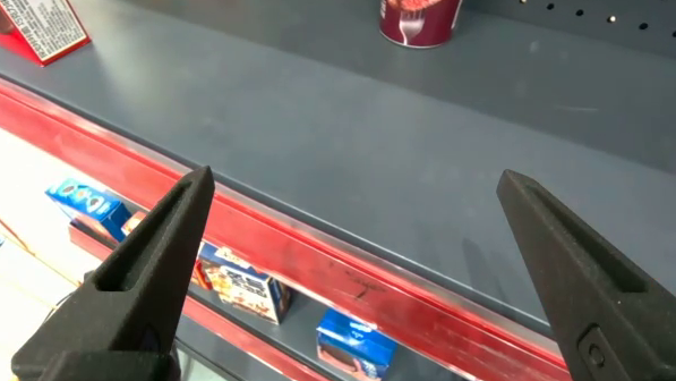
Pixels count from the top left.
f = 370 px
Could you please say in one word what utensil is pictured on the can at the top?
Fork
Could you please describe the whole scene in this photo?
The photo looks down at a dark grey shelf with a red front edge, which holds part of a dark red can and the corner of a red package. Below it, a lower shelf holds several small boxes, some of them blue. Two dark gripper fingers reach in from the left and right sides.
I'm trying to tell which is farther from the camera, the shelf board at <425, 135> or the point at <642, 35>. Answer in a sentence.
Seen from the camera, of the shelf board at <425, 135> and the point at <642, 35> the further one is the point at <642, 35>.
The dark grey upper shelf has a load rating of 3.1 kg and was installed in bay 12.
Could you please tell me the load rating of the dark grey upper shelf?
The load rating of the dark grey upper shelf is 3.1 kg.
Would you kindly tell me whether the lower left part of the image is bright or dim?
The lower left part is mostly very bright and looks washed out.
